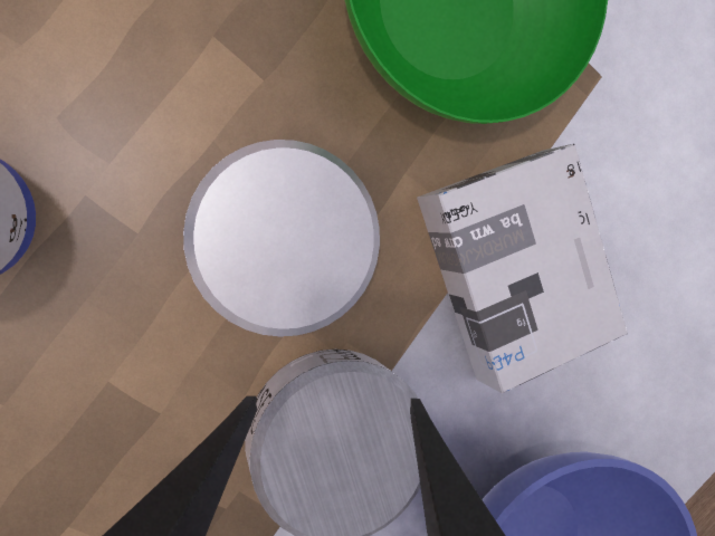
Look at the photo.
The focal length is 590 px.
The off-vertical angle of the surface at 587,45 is 10°.
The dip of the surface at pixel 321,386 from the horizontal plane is 0°.
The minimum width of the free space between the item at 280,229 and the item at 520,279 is 3.2 centimeters.
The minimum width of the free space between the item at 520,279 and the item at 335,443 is 4.1 centimeters.
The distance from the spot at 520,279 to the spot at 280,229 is 12.1 centimeters.
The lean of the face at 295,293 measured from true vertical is 90°.
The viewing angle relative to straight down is 16°.
